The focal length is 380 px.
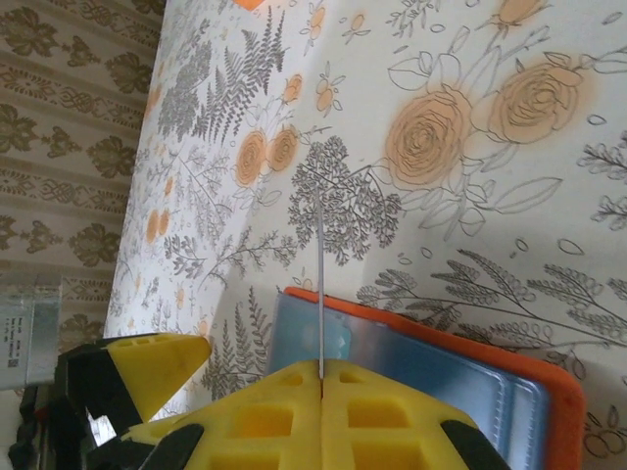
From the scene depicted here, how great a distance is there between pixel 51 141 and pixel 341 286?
57.4cm

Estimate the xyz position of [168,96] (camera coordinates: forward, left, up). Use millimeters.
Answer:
(471, 184, 171)

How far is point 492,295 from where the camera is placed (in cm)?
12.2

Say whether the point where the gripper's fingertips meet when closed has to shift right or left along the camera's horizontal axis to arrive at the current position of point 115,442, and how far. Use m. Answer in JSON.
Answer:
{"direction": "left", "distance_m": 0.078}

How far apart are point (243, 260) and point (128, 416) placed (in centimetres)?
12.1

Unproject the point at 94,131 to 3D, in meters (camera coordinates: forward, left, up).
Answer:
(0.589, 0.345, 0.160)

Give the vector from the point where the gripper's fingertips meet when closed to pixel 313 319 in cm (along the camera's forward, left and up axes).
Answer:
(7.7, 0.2, -0.2)

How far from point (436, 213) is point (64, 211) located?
1.962ft

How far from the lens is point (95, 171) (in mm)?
591

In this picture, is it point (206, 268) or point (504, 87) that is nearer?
point (504, 87)

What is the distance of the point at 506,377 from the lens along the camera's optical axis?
101mm

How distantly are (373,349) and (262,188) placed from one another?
0.142 metres

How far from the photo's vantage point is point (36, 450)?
160mm

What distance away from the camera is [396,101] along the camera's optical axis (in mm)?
169

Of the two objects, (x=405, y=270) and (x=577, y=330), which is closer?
(x=577, y=330)

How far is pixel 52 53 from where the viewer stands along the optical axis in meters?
0.553

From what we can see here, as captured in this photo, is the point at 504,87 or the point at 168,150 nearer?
the point at 504,87

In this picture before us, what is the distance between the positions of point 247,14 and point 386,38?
0.188 m

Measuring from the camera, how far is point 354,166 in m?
0.184

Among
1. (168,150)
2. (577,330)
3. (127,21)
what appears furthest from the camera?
(127,21)

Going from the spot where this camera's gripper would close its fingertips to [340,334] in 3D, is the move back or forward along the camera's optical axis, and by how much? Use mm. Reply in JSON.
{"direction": "forward", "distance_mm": 62}

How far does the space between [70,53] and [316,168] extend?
1.862 ft

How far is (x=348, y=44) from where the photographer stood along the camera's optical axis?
0.203m

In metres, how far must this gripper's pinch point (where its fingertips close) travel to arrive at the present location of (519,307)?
0.065

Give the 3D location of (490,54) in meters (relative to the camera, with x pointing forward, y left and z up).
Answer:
(0.137, -0.063, 0.065)

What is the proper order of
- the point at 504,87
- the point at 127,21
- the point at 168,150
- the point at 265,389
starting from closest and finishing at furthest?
the point at 265,389 < the point at 504,87 < the point at 168,150 < the point at 127,21

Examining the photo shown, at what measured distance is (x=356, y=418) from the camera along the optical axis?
2.78 inches
